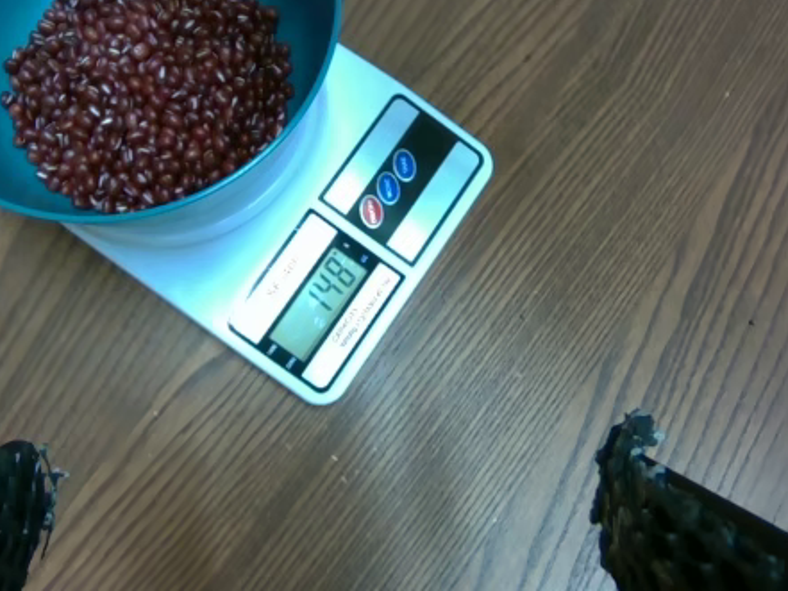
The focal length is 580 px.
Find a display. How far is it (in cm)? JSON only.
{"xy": [320, 299], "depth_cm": 27.0}
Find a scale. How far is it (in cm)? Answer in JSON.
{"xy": [288, 266], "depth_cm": 26.9}
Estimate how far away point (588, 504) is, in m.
0.27
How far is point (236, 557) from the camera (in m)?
0.26
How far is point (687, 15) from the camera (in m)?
0.32
